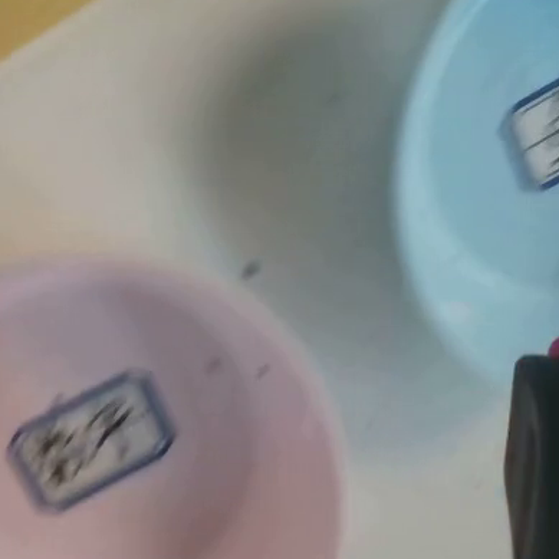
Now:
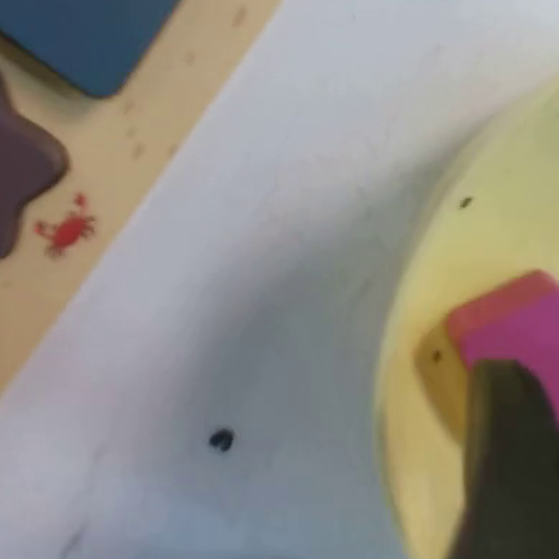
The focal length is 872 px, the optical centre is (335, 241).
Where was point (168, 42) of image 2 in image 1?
out of view
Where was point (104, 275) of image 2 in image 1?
out of view
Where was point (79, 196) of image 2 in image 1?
out of view
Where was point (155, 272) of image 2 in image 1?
out of view
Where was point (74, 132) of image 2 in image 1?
out of view
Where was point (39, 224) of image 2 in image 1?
out of view
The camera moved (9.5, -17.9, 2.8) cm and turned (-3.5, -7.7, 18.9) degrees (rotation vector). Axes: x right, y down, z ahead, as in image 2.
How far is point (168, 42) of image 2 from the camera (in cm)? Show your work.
Match in image 1: out of view, so can't triangulate
Estimated depth ≈ 16.3 cm
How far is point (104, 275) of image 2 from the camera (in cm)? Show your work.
Match in image 1: out of view, so can't triangulate
Estimated depth ≈ 17.6 cm
